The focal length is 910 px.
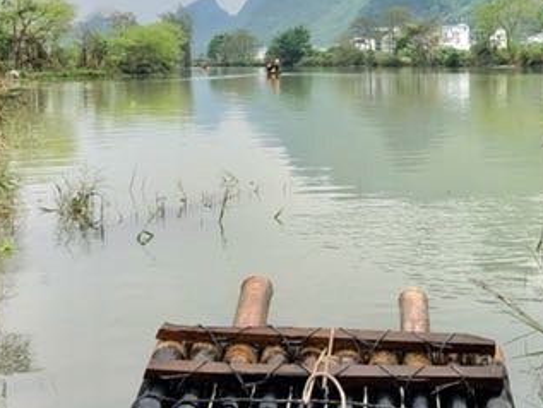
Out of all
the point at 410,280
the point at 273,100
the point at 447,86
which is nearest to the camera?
the point at 410,280

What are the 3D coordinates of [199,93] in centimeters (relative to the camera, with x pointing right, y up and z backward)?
(-267, 416, -3388)

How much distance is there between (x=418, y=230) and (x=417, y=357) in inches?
182

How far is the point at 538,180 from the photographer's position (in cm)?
1018

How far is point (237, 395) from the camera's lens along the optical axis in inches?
123

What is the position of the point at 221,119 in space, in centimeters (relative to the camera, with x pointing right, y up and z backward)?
(-111, 193, -2047)

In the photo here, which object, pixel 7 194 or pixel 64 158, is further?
pixel 64 158

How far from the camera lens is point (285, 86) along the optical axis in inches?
1546

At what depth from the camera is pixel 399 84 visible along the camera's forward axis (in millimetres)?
37622

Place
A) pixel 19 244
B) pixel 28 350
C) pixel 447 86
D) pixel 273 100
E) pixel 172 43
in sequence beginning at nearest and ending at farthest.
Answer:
pixel 28 350 → pixel 19 244 → pixel 273 100 → pixel 447 86 → pixel 172 43

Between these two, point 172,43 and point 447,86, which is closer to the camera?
point 447,86

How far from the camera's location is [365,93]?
3103 cm

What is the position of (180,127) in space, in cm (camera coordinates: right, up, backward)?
(-179, 154, -1815)

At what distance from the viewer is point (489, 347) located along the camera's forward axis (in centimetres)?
326

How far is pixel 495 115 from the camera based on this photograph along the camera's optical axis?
1917 centimetres

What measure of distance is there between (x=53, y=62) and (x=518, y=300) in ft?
59.8

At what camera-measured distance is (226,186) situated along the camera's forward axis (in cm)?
994

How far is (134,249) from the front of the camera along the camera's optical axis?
7.51 m

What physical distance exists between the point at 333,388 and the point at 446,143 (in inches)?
455

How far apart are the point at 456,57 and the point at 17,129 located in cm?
5144

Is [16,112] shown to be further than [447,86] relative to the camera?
No

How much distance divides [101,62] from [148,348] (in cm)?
5058

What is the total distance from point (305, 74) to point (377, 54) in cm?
1179
